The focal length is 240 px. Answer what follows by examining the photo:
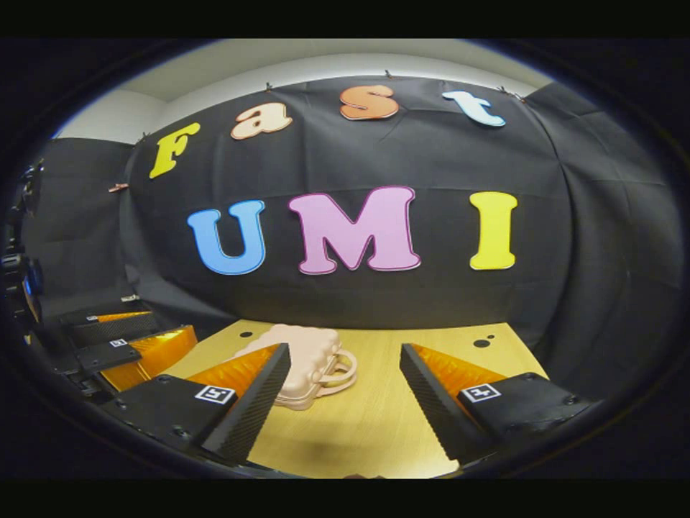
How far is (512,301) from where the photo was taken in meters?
0.618

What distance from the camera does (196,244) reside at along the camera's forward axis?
70.6 centimetres

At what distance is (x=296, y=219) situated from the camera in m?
0.694

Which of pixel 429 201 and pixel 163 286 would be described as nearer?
pixel 429 201

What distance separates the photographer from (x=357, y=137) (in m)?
0.609

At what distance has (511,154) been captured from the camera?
20.31 inches

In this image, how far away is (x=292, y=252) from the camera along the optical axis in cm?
72.0

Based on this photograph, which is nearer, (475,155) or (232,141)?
(475,155)

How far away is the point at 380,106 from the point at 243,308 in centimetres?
97.1

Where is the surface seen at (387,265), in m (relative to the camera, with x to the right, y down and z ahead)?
(0.126, 0.020, 0.674)

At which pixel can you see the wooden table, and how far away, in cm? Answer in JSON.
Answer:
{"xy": [374, 416], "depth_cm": 37.3}

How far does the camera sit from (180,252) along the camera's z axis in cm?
69.8

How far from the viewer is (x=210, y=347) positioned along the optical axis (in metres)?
0.661

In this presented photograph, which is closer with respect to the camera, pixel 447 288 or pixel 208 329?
pixel 447 288

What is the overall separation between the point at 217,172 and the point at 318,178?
39.5 centimetres

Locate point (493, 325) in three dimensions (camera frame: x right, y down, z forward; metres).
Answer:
(0.535, 0.265, 0.660)

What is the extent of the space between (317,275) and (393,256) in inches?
9.79

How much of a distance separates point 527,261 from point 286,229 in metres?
0.811
